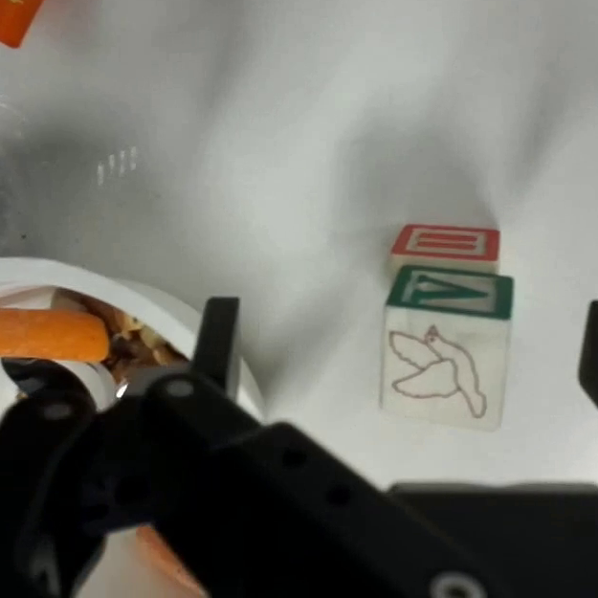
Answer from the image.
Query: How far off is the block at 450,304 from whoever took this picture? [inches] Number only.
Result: 6.7
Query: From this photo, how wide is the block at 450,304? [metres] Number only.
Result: 0.029
